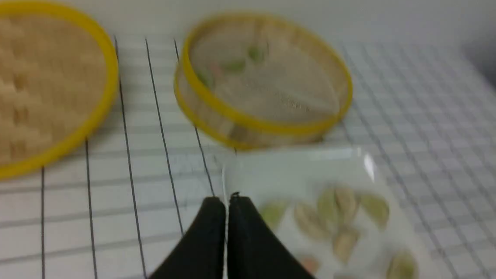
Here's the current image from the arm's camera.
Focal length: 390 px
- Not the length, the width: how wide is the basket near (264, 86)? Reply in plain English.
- Approximately 10 inches.
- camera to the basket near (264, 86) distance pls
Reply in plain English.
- It's about 24 inches away.
